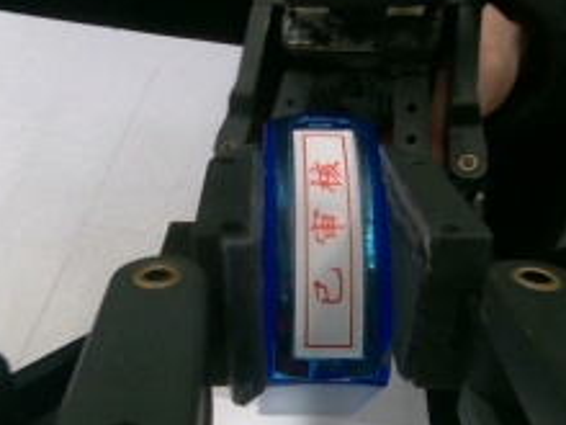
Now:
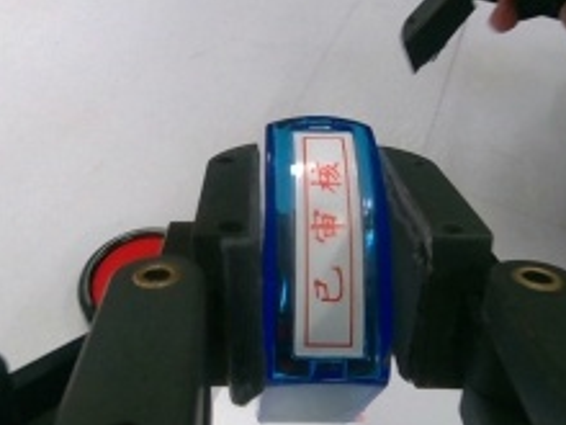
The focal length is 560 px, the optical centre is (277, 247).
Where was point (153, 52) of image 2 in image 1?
out of view
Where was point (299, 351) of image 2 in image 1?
moved
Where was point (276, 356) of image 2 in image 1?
on the gripper
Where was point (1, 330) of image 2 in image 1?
out of view
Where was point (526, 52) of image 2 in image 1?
hidden
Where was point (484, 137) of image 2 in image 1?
hidden
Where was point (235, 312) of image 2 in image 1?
on the gripper
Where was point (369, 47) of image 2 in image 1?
[173, 116]
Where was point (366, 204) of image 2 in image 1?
moved
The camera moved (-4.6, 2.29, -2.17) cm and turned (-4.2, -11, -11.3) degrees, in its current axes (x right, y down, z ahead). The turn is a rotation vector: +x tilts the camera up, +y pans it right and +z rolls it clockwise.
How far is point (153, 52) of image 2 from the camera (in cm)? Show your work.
In image 1: out of view, so can't triangulate
Depth by eye ≈ 40.5 cm
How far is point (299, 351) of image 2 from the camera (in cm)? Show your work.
In image 1: it moved, so can't triangulate
Depth by eye ≈ 9.9 cm
